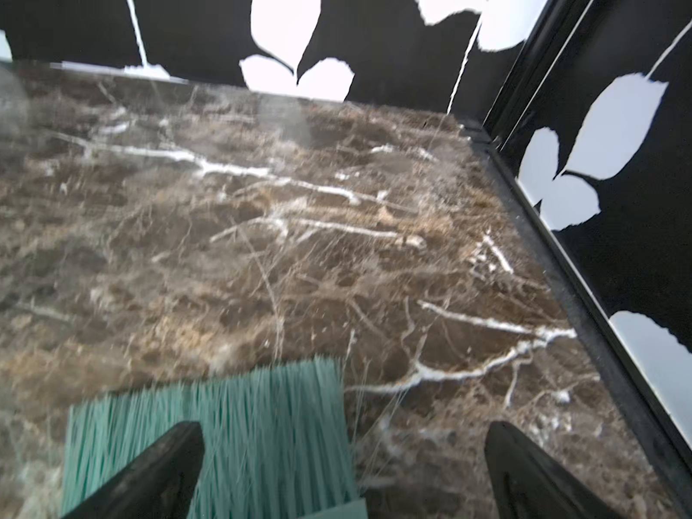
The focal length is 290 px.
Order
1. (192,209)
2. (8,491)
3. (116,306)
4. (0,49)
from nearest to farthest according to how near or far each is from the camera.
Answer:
(8,491) → (116,306) → (192,209) → (0,49)

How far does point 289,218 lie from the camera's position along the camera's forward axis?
0.774 ft

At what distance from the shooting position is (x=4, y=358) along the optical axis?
143 mm

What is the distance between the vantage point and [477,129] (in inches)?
16.67

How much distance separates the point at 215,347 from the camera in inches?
6.48

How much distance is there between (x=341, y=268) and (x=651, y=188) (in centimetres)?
28.8

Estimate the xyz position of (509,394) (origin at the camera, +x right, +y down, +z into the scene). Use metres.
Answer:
(0.100, 0.077, 0.178)

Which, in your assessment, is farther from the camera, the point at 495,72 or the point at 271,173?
the point at 495,72

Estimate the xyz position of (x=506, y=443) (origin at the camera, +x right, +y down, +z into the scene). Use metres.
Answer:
(0.044, 0.048, 0.080)

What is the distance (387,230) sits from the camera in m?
0.25

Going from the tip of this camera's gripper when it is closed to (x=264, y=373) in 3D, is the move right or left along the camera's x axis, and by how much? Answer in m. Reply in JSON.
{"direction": "left", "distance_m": 0.044}

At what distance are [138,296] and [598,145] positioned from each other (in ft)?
1.43

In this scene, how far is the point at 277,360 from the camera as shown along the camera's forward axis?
0.17 m

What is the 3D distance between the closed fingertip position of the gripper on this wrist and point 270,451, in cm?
6.7

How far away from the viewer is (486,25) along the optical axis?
1.181ft

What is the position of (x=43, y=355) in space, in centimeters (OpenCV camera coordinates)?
(-15.9, 4.7, 14.7)

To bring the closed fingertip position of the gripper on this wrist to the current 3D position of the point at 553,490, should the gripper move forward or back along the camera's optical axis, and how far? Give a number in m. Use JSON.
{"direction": "back", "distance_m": 0.031}

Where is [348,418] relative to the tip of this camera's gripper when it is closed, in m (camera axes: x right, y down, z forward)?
(0.002, 0.027, 0.061)

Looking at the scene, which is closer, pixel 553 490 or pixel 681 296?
pixel 553 490

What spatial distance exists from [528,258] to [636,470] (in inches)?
5.65

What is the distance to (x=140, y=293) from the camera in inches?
6.93

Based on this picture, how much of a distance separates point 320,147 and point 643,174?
0.30 meters

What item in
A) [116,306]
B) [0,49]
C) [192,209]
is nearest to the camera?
[116,306]

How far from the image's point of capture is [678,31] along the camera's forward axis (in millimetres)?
254

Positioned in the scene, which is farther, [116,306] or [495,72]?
[495,72]

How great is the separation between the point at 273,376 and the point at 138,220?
15.0 centimetres

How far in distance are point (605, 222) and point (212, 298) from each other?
0.37 meters
